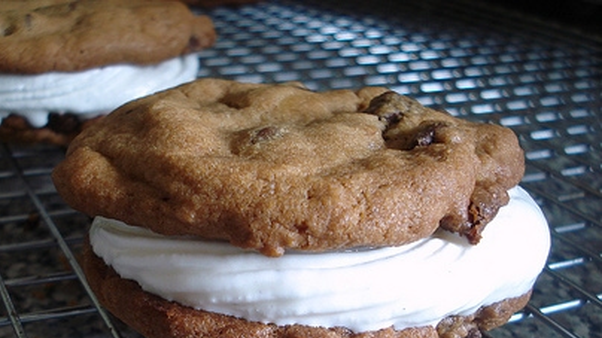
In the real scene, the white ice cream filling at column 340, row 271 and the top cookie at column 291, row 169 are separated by 18 millimetres, point to point.
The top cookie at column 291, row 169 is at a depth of 197 millimetres.
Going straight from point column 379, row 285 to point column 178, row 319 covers 33 millimetres.
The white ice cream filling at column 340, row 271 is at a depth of 200 millimetres.
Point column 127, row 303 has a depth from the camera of 211 millimetres.
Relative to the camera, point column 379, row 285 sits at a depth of 201 millimetres.
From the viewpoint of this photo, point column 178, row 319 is 204 millimetres away.
